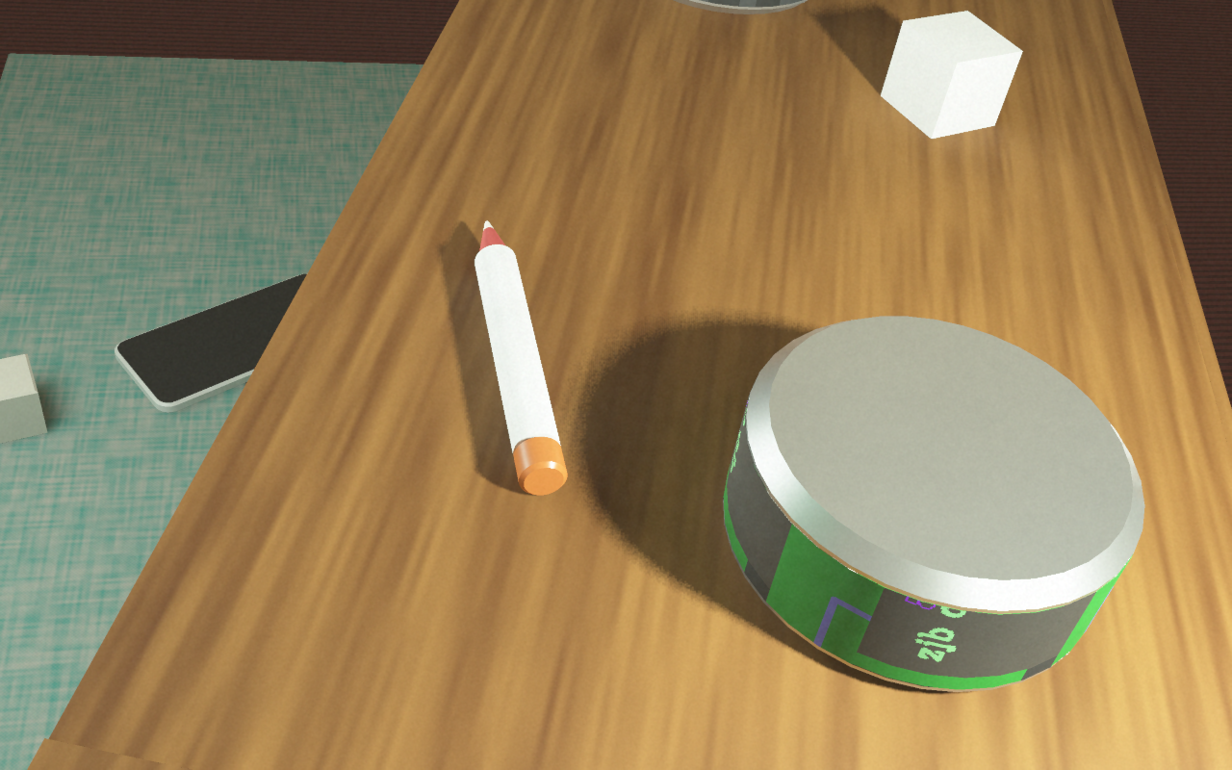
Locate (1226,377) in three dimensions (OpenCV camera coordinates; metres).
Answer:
(1.207, -0.014, 2.553)

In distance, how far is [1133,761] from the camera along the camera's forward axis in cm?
25.9

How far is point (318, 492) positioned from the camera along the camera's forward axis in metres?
0.283

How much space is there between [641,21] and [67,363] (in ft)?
1.806

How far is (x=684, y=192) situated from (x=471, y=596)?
0.165m

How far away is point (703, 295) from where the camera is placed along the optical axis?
1.154ft

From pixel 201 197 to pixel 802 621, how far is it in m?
0.843

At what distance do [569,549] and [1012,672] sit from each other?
0.095 meters

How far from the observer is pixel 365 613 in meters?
0.262

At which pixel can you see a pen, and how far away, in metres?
(519, 369), 0.305 metres

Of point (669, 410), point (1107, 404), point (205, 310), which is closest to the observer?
point (669, 410)

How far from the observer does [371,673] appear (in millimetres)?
252

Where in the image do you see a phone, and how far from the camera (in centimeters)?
(206,347), 86.9 centimeters

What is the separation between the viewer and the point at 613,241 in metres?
0.365

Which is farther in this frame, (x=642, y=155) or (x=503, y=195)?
(x=642, y=155)

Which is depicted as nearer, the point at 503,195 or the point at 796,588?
the point at 796,588

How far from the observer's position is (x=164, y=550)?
267 mm

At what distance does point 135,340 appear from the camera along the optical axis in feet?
2.839

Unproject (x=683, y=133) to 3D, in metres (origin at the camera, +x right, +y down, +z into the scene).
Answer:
(0.022, -0.080, 0.412)
